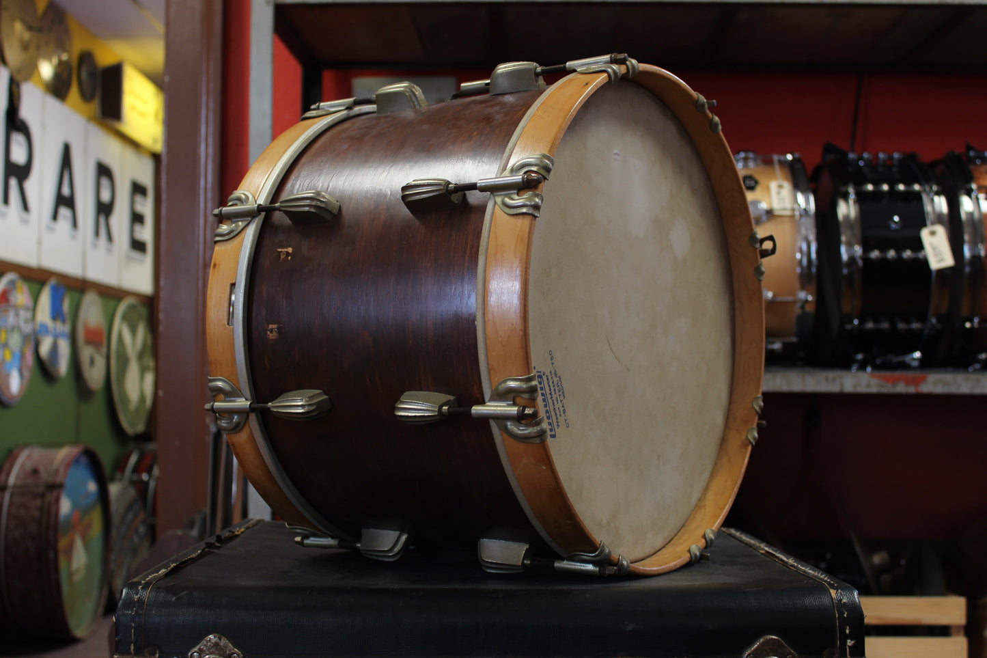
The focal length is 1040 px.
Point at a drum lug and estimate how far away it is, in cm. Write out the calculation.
Location: (535, 72)
Edges: (452, 96), (636, 60)
Size in pixels = sqrt((636 - 452)^2 + (96 - 60)^2) = 187 px
True size: about 18.2 cm
Depth = focal length * true size / size in pixels = 1040 * 18.2 / 187 = 101.2 cm
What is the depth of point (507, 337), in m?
0.858
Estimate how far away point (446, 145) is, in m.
0.965
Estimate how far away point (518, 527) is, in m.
0.944
